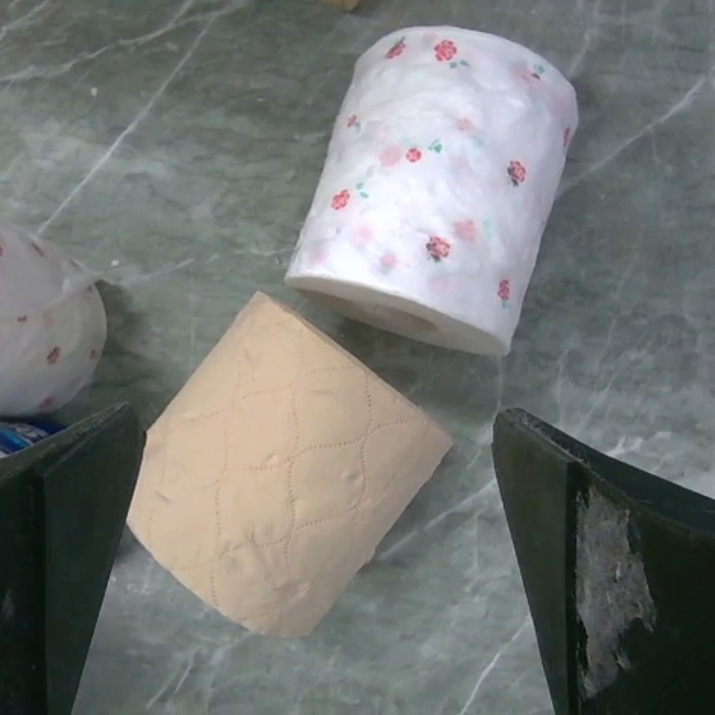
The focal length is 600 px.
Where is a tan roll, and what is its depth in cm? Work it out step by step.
Pixel: (286, 457)
Opposite edges: (189, 586), (360, 363)
Size in pixels = √((360 - 189)² + (586 - 363)²) = 281 px
Real size ≈ 10.5 cm
Distance = focal length × real size / size in pixels = 600 × 10.5 / 281 = 22.4 cm
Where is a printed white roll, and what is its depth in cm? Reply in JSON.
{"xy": [422, 236], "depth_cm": 23.3}
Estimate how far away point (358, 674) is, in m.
0.315
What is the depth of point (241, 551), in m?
0.222
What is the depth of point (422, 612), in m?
0.316
